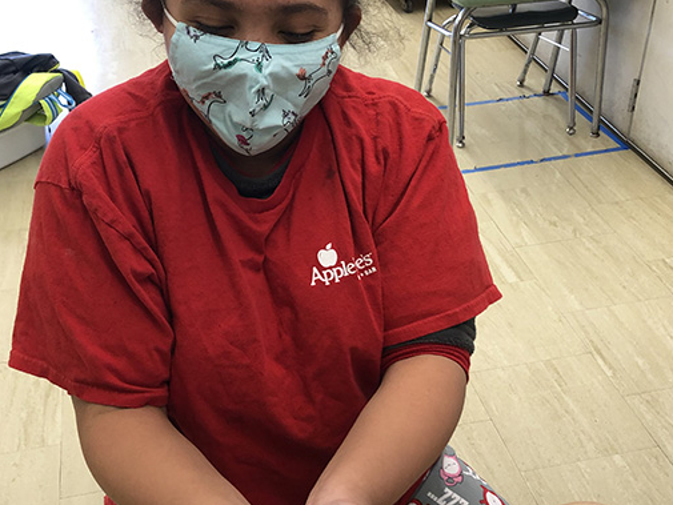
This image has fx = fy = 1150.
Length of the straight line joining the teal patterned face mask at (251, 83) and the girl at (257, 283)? 152 mm
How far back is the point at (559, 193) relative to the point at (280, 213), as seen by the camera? 1329 mm
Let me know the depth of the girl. 891 mm
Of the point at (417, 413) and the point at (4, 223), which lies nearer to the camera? the point at (417, 413)
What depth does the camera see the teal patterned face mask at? 870 mm
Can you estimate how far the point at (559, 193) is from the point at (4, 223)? 1064 mm
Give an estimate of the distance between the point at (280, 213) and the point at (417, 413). 187 mm
